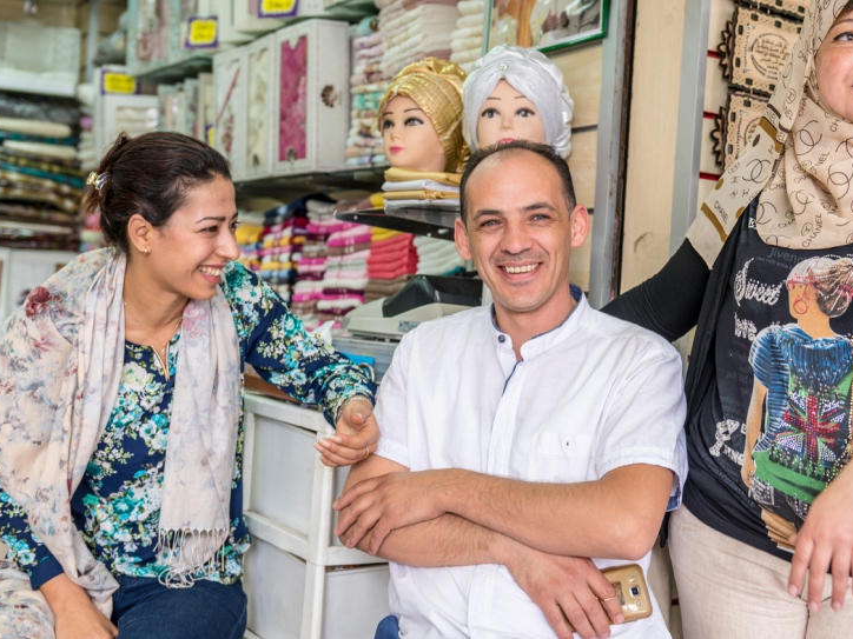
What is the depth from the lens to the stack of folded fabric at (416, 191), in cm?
235.9
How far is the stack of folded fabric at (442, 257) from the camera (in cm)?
302.4
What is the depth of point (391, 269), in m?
3.287
